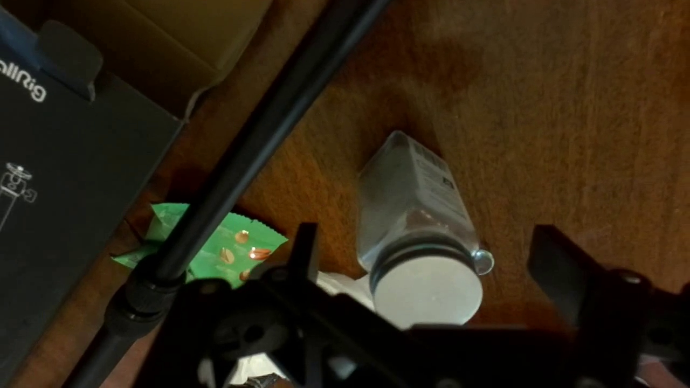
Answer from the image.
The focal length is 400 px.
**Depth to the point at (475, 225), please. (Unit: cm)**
26.2 centimetres

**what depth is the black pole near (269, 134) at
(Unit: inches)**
6.9 inches

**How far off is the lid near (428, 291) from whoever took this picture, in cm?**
15.7 centimetres

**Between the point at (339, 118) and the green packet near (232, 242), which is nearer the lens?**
the point at (339, 118)

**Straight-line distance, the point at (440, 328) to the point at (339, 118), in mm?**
152 millimetres

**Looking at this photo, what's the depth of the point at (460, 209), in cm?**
18.4 centimetres

